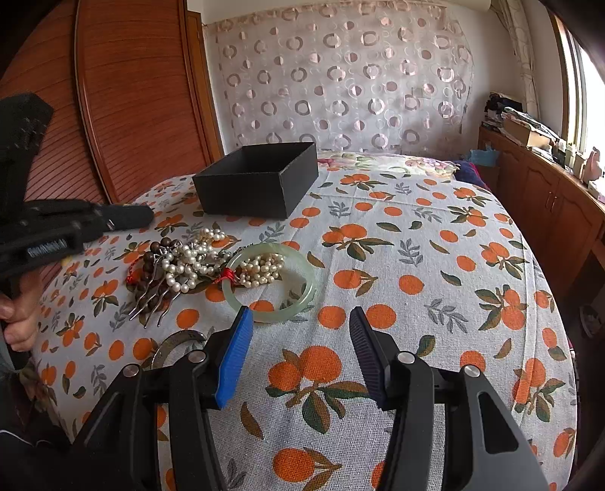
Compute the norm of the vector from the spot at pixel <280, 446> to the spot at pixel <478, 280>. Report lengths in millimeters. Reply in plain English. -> The distance of the spot at pixel <280, 446> from the spot at pixel <478, 280> is about 196mm.
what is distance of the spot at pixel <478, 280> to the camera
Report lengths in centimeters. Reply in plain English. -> The spot at pixel <478, 280> is at a depth of 15.9cm.
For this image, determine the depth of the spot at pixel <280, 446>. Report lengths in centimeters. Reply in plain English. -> The range from the camera to the spot at pixel <280, 446> is 9.4cm.
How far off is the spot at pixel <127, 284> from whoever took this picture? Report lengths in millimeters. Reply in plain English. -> In camera coordinates, the spot at pixel <127, 284> has a depth of 207mm.
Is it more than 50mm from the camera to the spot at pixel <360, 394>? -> yes
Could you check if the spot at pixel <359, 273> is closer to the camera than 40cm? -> yes
